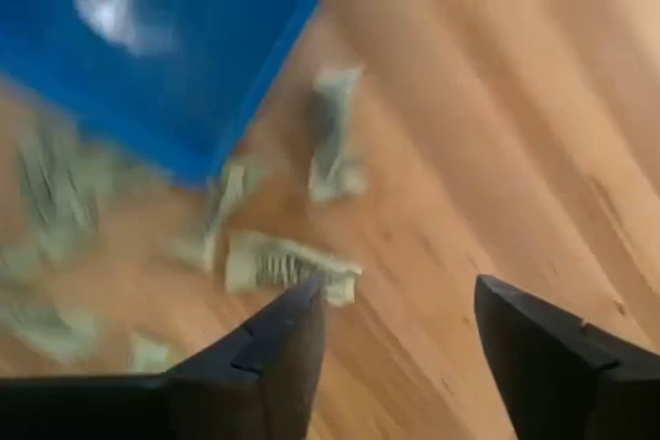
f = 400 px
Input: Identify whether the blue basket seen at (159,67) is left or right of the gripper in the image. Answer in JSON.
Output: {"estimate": "left"}
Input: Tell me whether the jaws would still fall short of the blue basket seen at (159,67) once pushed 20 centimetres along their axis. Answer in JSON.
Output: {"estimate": false}
